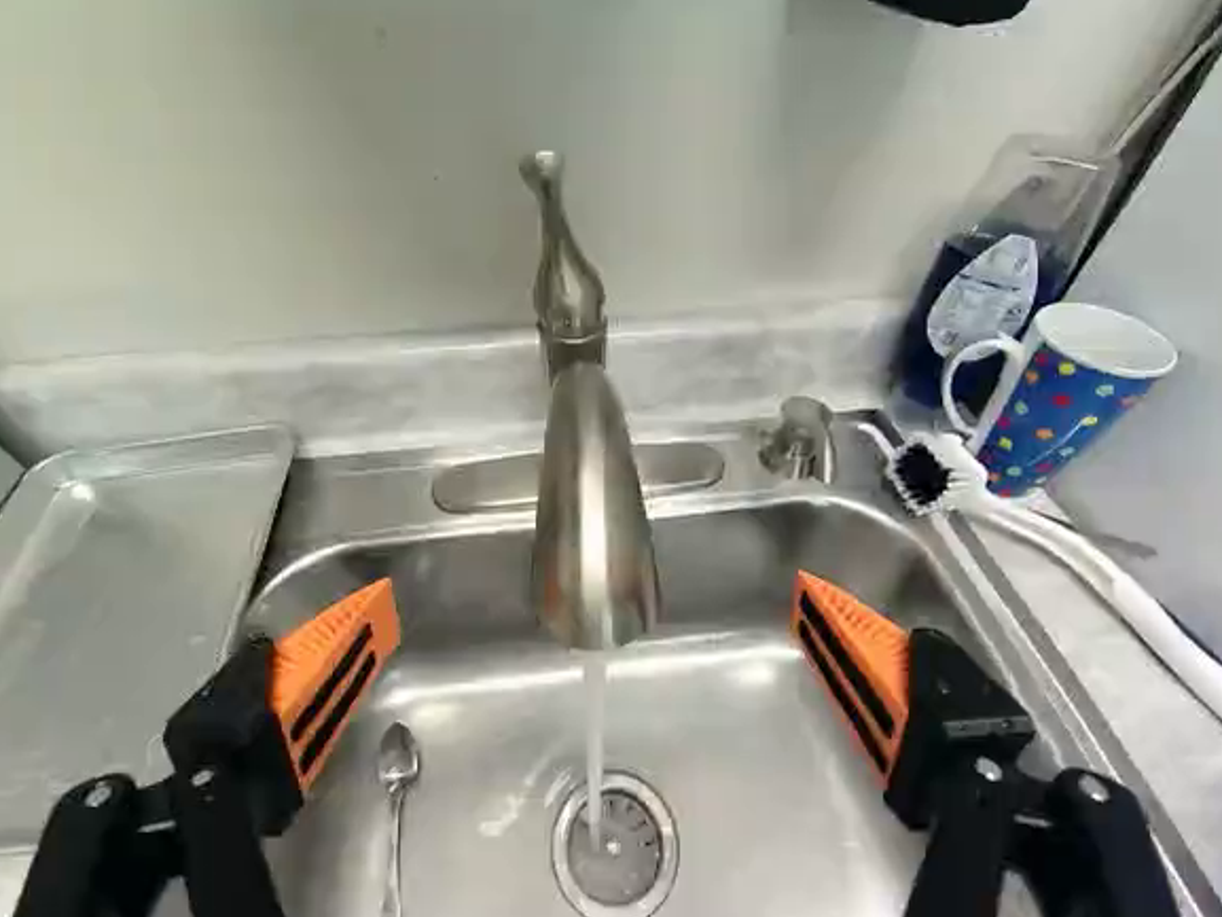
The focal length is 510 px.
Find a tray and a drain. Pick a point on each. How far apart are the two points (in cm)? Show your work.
Tray: pixel (96, 604), depth ~ 37.6 cm
Drain: pixel (615, 884), depth ~ 43.9 cm
Offset in the image plane ~ 47.3 cm
Depth offset = 43.9 - 37.6 = 6.3 cm
Total distance = sqrt(offset in the image plane**2 + depth offset**2) = sqrt(47.3**2 + 6.3**2) = 47.7 cm
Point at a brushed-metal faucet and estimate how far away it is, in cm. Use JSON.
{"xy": [596, 579], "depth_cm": 18.2}
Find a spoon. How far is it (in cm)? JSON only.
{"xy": [397, 752], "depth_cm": 48.5}
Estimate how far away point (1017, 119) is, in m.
0.375
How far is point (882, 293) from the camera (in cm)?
48.0
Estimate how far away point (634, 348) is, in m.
0.463
